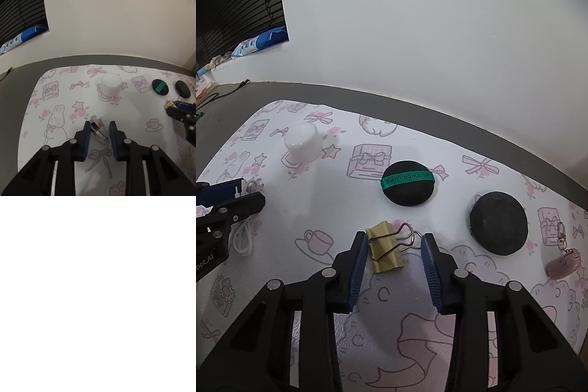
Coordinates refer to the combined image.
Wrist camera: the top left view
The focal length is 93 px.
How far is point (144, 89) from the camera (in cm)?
16.3
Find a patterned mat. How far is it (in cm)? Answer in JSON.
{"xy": [56, 105], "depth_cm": 14.4}
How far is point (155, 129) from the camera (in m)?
0.121
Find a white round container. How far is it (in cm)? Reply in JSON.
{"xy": [110, 85], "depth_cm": 13.6}
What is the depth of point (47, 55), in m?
0.215
